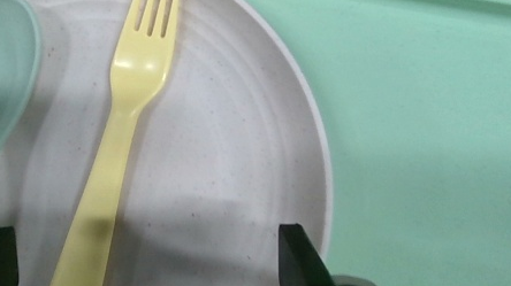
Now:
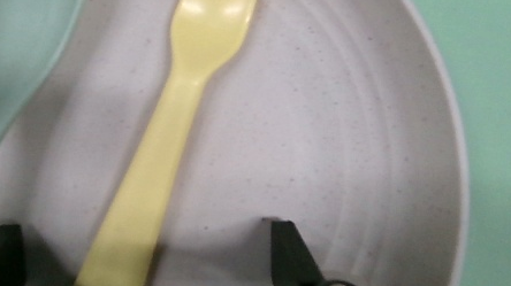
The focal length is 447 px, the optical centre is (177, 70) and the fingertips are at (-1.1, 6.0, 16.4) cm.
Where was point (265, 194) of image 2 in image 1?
[193, 196]
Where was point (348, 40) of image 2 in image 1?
[248, 70]
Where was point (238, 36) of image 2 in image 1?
[161, 75]
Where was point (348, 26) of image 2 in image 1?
[246, 59]
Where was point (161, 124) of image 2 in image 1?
[107, 149]
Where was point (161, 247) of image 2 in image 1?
[116, 242]
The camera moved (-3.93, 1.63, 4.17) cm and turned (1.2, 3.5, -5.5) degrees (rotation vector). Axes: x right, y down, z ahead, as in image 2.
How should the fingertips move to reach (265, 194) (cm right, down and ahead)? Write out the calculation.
In image 1: (193, 196)
Lens distortion: small
Corrected for the turn = (193, 196) rotated by (-1.2, -3.5, 5.5) degrees = (153, 206)
Parallax in x = 153 - 265 = -112 px
Pixels from centre = 153 - 177 = -24 px
Depth = (focal length * move right - pixels from centre * move ahead) / parallax = (447 * (-3.93) - (-24) * 4.17) / (-112) = (-1756.71 - (-100.08)) / (-112) = -1656.63 / (-112) = 14.8 cm
Right of the camera = (x - centre x) * depth / focal length = (265 - 177) * 14.8 / 447 = 2.9 cm
Down from the camera = (y - centre y) * depth / focal length = (194 - 70) * 14.8 / 447 = 4.1 cm
From the fingertips = (right, down, depth) - fingertips = (2.9, 4.1, 14.8) - (-1.1, 6.0, 16.4) = (4.0, -1.9, -1.6) cm
Would closing now pinch that exact spot? no
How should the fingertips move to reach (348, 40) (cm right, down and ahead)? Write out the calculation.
In image 1: (248, 70)
Lens distortion: small
Corrected for the turn = (248, 70) rotated by (-1.2, -3.5, 5.5) degrees = (220, 85)
Parallax in x = 220 - 348 = -128 px
Pixels from centre = 220 - 177 = 43 px
Depth = (focal length * move right - pixels from centre * move ahead) / parallax = (447 * (-3.93) - 43 * 4.17) / (-128) = (-1756.71 - 179.31) / (-128) = -1936.02 / (-128) = 15.1 cm
Right of the camera = (x - centre x) * depth / focal length = (348 - 177) * 15.1 / 447 = 5.8 cm
Down from the camera = (y - centre y) * depth / focal length = (40 - 70) * 15.1 / 447 = -1.0 cm
From the fingertips = (right, down, depth) - fingertips = (5.8, -1.0, 15.1) - (-1.1, 6.0, 16.4) = (6.9, -7.0, -1.3) cm
Would closing now pinch that exact spot? no
